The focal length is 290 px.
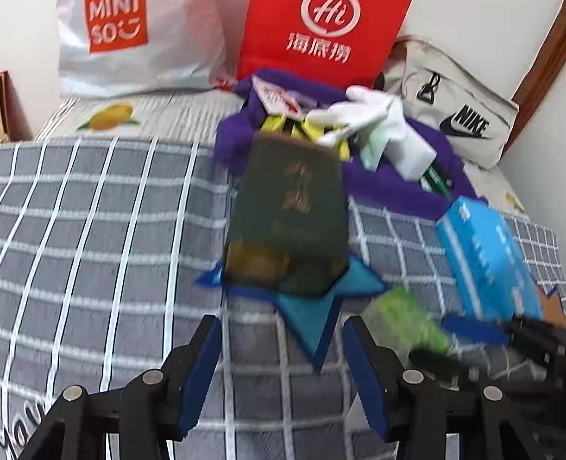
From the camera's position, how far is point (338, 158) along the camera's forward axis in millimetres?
237

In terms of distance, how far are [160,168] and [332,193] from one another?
0.525 ft

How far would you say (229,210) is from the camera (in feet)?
0.812

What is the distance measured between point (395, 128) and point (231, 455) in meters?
0.330

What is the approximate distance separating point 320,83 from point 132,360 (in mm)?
431

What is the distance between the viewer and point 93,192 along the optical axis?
0.219m

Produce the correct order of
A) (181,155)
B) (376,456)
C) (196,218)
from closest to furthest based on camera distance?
(376,456) → (196,218) → (181,155)

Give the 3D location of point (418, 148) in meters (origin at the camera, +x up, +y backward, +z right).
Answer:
(0.103, -0.318, 0.168)

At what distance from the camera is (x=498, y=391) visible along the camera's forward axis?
57 millimetres

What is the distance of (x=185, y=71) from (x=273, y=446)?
16.34 inches

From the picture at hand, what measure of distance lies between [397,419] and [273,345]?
137mm

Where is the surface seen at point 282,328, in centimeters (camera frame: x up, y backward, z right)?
(-7.1, -19.8, 0.0)

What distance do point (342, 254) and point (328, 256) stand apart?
0.036 feet

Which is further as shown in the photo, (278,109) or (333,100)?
(333,100)

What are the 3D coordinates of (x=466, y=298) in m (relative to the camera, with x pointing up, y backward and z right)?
(-0.069, -0.251, 0.195)

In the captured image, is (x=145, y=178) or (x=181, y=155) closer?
(x=145, y=178)

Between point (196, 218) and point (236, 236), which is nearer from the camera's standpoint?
point (236, 236)

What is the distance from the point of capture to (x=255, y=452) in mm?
133

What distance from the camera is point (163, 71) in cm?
30.8

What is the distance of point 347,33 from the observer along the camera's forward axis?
346 mm

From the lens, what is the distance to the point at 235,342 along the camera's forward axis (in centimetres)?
18.2

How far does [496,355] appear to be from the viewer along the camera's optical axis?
221 mm

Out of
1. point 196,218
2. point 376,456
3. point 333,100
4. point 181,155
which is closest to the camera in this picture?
point 376,456
